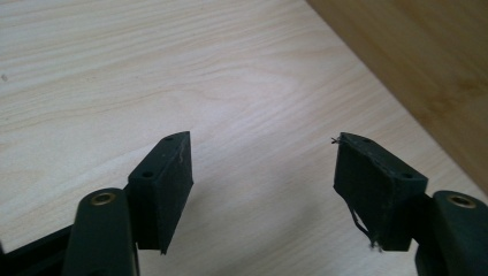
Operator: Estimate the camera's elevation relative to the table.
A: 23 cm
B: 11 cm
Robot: B
